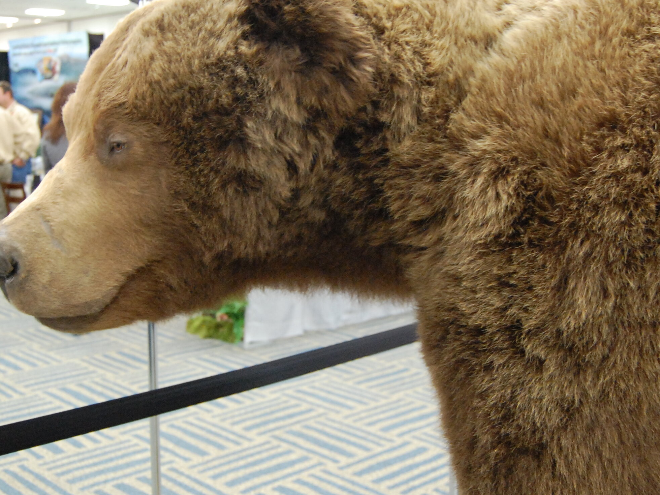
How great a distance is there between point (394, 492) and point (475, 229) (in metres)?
2.44

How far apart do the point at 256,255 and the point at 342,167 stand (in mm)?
185

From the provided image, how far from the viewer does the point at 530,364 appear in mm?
924

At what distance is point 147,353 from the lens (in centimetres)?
539

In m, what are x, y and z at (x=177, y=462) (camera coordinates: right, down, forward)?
(-0.69, 0.97, 3.43)

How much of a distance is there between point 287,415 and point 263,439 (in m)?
0.33

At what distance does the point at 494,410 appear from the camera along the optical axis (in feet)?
3.08

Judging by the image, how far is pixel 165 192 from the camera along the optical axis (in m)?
1.08

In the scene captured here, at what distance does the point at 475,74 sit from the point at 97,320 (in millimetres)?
662

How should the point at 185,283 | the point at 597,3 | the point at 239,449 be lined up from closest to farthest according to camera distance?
1. the point at 597,3
2. the point at 185,283
3. the point at 239,449

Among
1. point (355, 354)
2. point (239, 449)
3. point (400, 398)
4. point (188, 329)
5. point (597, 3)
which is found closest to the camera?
point (597, 3)

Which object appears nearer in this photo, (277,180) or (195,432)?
(277,180)

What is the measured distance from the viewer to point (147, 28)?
1.10 metres

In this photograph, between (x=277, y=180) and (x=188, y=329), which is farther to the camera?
(x=188, y=329)

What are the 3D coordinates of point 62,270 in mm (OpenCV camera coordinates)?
(-383, 33, 1078)

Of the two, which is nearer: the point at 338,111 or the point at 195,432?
the point at 338,111

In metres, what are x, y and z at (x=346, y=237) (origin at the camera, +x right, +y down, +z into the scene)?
(0.02, -0.01, 1.13)

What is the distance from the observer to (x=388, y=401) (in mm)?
4216

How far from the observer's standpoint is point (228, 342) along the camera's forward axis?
5378 mm

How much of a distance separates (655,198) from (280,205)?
49cm

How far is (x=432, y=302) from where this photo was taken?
100 cm

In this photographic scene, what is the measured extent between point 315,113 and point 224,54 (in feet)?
0.50

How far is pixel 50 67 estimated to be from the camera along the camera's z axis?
14.4 m
